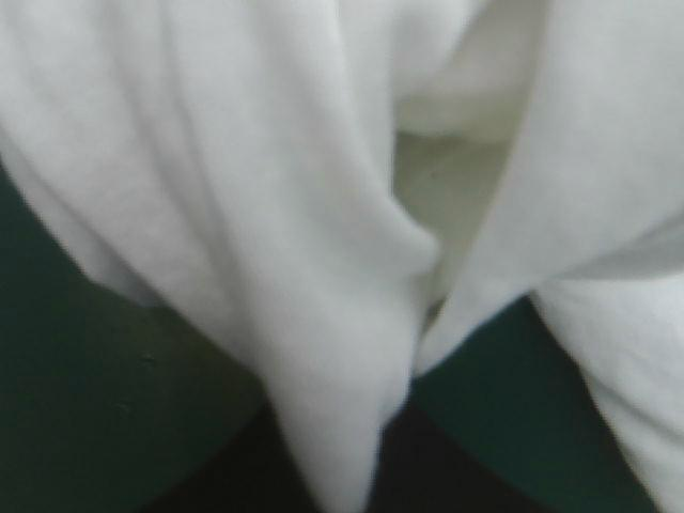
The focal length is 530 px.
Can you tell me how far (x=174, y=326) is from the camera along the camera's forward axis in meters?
0.124

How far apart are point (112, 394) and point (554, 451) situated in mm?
105

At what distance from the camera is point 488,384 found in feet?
0.394

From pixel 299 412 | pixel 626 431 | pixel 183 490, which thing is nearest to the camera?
pixel 183 490

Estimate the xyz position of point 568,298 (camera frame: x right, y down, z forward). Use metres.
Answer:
(0.048, 0.014, 0.110)

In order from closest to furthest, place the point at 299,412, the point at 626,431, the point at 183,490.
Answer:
the point at 183,490 < the point at 299,412 < the point at 626,431

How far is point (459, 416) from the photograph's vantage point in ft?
0.402

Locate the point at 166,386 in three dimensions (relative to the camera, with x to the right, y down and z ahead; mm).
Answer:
(-41, 38, 128)

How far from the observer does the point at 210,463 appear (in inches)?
2.73

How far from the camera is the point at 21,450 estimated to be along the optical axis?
0.447 feet

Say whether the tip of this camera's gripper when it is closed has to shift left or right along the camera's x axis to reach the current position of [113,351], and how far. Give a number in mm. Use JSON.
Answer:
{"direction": "left", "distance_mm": 55}

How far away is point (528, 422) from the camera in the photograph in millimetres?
122

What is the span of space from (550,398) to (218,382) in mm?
77

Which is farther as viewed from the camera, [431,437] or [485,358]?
[485,358]

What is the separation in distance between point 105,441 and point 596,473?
118 millimetres

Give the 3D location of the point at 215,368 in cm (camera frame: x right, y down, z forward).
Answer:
(-2.9, 3.3, 12.6)

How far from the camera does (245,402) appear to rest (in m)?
0.127

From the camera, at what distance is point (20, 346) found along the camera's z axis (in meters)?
0.128

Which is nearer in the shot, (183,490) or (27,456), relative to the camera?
(183,490)

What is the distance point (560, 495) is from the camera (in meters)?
0.125

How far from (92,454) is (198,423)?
0.030 meters

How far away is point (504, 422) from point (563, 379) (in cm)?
1.7

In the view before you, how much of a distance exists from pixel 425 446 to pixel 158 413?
0.081 m

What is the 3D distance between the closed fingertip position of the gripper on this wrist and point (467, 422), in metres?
0.031

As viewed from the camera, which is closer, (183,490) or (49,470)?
(183,490)

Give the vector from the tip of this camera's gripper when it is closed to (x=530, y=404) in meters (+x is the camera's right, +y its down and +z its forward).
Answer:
(0.042, 0.008, 0.000)
